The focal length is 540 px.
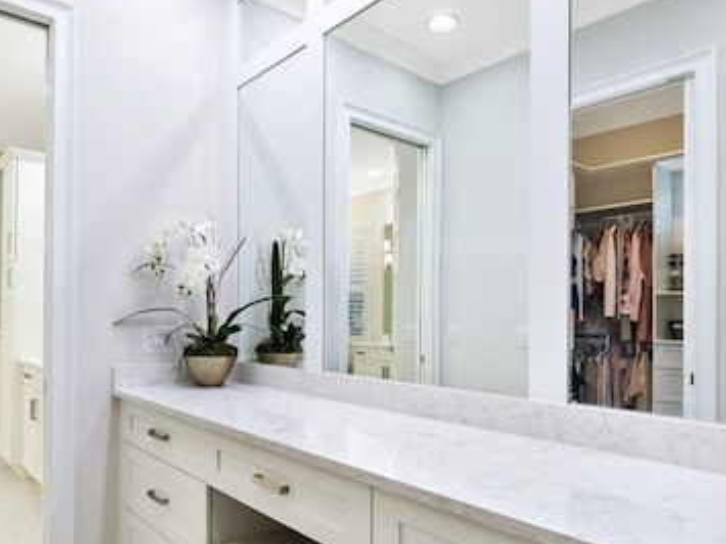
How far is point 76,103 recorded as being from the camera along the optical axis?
2029 millimetres

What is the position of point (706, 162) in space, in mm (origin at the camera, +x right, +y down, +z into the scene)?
(730, -228, 1246)

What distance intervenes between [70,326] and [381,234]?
1.22 metres

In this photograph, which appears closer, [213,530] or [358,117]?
[213,530]

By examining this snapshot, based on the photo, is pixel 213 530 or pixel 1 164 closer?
pixel 213 530

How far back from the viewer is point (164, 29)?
7.71 feet

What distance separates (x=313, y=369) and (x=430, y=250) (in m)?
0.65

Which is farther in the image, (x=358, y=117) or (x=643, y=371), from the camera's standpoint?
(x=358, y=117)

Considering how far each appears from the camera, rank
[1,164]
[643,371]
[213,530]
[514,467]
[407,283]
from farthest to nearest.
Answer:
[1,164], [407,283], [213,530], [643,371], [514,467]

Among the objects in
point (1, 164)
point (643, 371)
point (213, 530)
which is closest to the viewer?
point (643, 371)

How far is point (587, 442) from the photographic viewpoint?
4.11 ft

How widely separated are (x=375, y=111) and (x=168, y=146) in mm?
945

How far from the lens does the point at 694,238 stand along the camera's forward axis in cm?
125

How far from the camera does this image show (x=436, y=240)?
70.9 inches

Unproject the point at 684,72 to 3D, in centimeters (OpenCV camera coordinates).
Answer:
(69, -43, 128)

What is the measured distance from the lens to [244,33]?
8.20 feet

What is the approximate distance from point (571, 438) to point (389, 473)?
1.72 ft

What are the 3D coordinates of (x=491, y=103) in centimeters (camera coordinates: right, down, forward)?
(36, -48, 163)

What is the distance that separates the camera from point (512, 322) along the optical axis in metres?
1.51

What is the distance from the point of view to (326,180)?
6.88 ft

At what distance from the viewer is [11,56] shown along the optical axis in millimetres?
2997

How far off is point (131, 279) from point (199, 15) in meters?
1.24

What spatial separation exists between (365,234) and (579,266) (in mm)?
837
